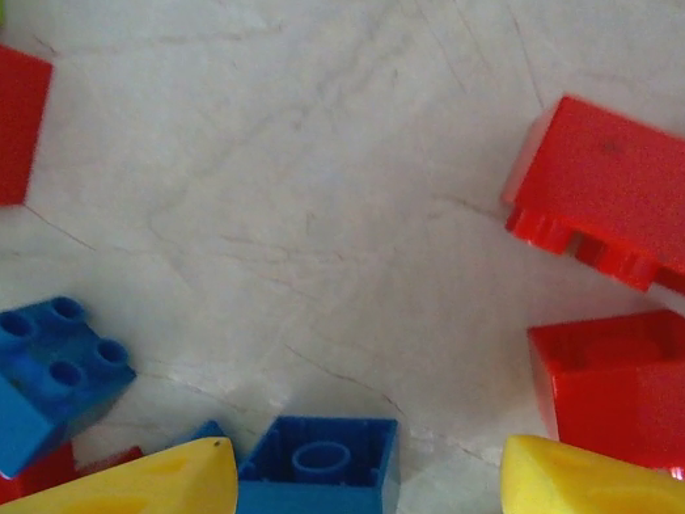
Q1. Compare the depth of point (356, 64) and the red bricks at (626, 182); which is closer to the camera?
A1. The red bricks at (626, 182).

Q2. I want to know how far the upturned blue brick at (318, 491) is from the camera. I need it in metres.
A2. 0.100 m.

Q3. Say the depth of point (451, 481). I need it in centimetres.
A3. 12.6 cm.

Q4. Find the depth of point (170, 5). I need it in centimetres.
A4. 12.5 cm.

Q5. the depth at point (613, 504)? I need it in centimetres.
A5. 6.7 cm.

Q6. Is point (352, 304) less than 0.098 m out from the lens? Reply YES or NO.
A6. NO.

